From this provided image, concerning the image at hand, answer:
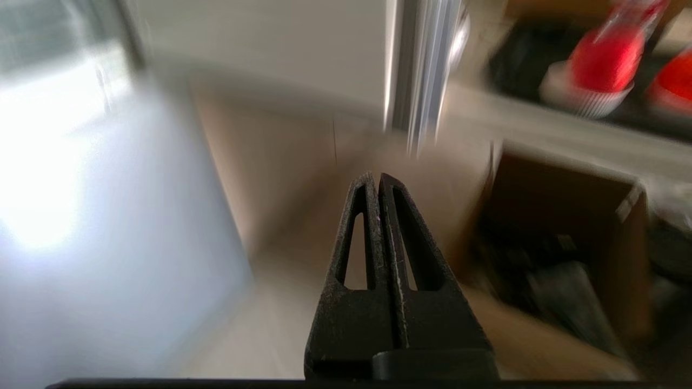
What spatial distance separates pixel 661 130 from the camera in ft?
1.48

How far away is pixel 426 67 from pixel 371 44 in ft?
0.23

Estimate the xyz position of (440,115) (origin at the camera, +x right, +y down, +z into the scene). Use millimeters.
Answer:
(132, -116, 503)

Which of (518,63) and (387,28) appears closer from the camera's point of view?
(387,28)

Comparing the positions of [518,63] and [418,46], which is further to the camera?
[518,63]

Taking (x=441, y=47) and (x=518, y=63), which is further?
(x=518, y=63)

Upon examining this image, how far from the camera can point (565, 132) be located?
45.1 cm

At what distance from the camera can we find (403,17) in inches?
14.95

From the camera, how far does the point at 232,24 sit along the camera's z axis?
489mm

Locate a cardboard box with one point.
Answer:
[557, 227]

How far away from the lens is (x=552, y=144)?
1.460ft

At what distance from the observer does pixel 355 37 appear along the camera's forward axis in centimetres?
41.9

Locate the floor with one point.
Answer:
(303, 227)

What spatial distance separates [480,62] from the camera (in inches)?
23.80

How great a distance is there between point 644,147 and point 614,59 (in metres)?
0.12

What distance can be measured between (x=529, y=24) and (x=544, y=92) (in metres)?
0.28

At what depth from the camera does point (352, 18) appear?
1.332 feet

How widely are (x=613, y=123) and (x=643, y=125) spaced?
0.04 m

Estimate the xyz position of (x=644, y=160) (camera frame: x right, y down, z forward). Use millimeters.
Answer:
(354, -42, 413)
